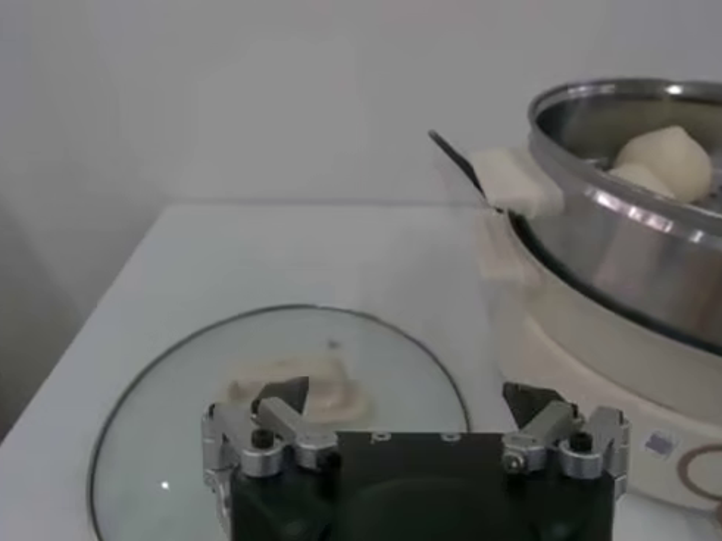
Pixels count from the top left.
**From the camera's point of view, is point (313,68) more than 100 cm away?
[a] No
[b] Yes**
a

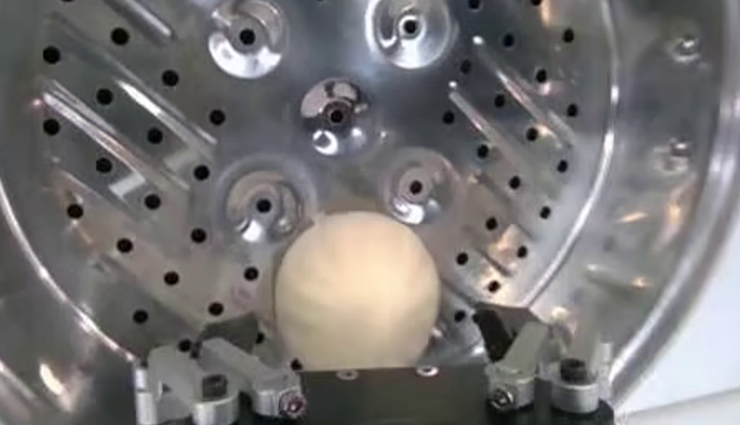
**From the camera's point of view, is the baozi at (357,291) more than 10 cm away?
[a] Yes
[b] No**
a

